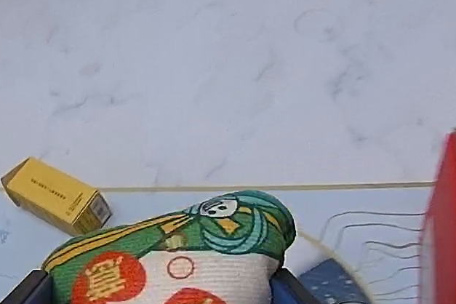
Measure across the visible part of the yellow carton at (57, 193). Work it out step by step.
Real size: about 3.5 cm
Endpoints: (44, 219), (67, 174)
Size in the image = sqrt((67 - 44)^2 + (219 - 174)^2) = 51 px
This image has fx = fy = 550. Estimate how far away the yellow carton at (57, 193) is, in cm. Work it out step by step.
Depth = focal length * real size / size in the image = 550 * 3.5 / 51 = 37.7 cm
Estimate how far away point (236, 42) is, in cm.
46.8
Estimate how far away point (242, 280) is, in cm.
12.4
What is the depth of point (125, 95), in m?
0.459
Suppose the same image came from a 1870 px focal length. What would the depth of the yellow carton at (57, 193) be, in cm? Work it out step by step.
Depth = focal length * real size / size in the image = 1870 * 3.5 / 51 = 128.3 cm
